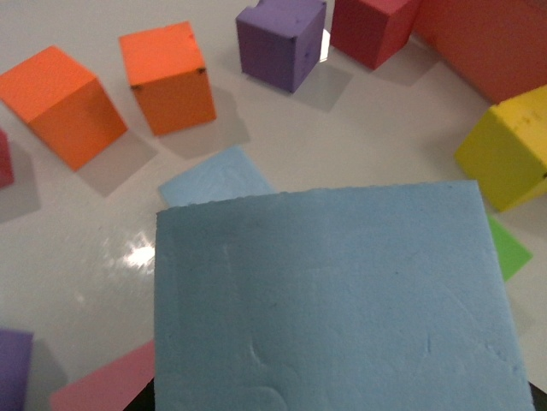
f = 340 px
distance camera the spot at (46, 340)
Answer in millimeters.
I'd estimate 227 mm.

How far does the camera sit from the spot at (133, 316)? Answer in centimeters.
Roughly 23.4 cm from the viewpoint.

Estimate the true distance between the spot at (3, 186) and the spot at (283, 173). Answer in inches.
Straight line: 9.1 in.

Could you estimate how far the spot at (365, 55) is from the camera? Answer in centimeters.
33.5 cm from the camera.

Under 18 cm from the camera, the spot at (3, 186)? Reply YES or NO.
NO

